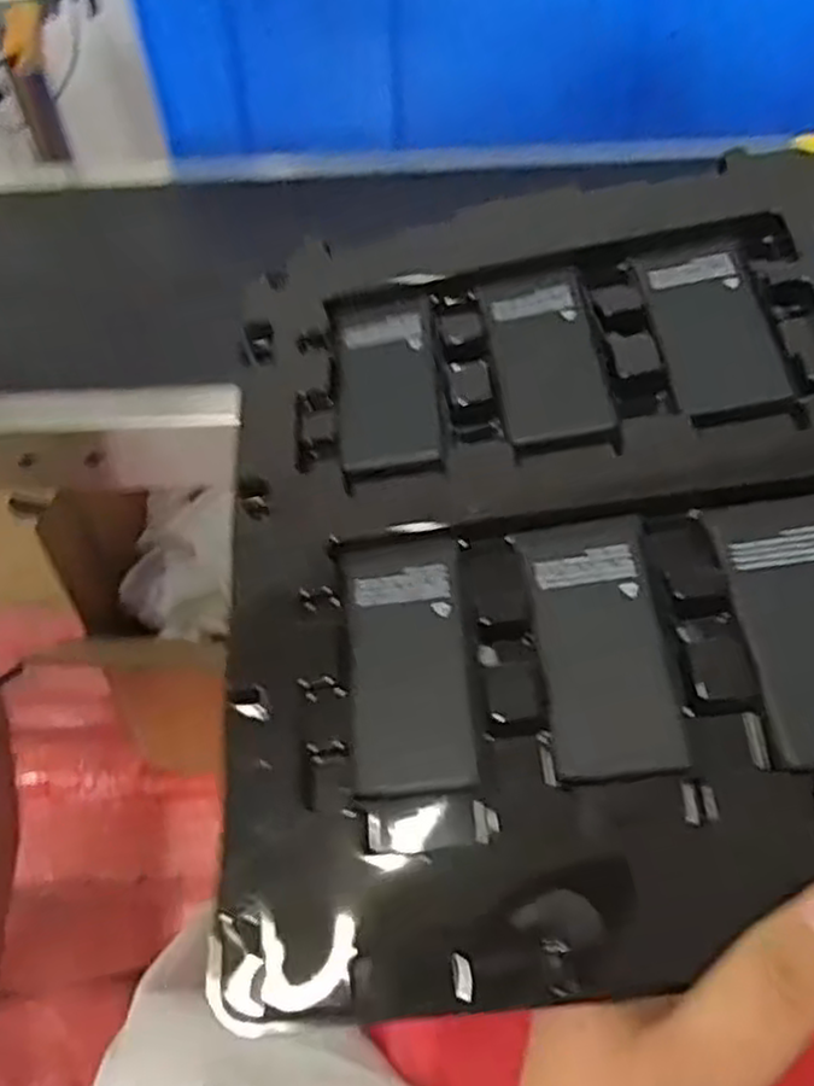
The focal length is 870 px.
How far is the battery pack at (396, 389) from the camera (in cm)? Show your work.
Endpoints: (378, 309), (394, 473)
Actual size ≈ 5.7 cm
Size in the image = sqrt((394 - 378)^2 + (473 - 309)^2) = 165 px
Distance from the camera = focal length * actual size / size in the image = 870 * 5.7 / 165 = 30.1 cm
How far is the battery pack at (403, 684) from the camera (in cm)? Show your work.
Endpoints: (396, 546), (417, 793)
Actual size ≈ 7.2 cm
Size in the image = sqrt((417 - 396)^2 + (793 - 546)^2) = 248 px
Distance from the camera = focal length * actual size / size in the image = 870 * 7.2 / 248 = 25.3 cm
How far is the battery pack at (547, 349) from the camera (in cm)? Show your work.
Endpoints: (531, 277), (563, 445)
Actual size ≈ 5.9 cm
Size in the image = sqrt((563 - 531)^2 + (445 - 277)^2) = 171 px
Distance from the camera = focal length * actual size / size in the image = 870 * 5.9 / 171 = 30.0 cm
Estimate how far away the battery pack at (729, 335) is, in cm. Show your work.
Endpoints: (694, 254), (743, 417)
Actual size ≈ 5.7 cm
Size in the image = sqrt((743 - 694)^2 + (417 - 254)^2) = 170 px
Distance from the camera = focal length * actual size / size in the image = 870 * 5.7 / 170 = 29.2 cm
